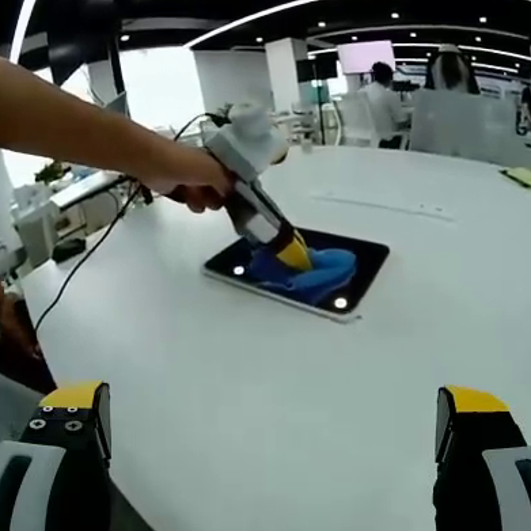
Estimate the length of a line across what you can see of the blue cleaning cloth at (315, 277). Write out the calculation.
Physical span: about 12.3 cm
Edges: (251, 277), (352, 277)
Apparent span = 352 - 251 = 101 px
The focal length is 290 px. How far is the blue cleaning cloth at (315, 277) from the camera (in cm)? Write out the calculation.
Distance = focal length * physical span / apparent span = 290 * 12.3 / 101 = 35.3 cm
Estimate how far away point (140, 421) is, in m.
0.204
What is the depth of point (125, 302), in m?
0.373
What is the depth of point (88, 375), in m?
0.256
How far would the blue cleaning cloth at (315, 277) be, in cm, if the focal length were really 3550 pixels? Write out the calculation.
Distance = focal length * physical span / apparent span = 3550 * 12.3 / 101 = 432.3 cm
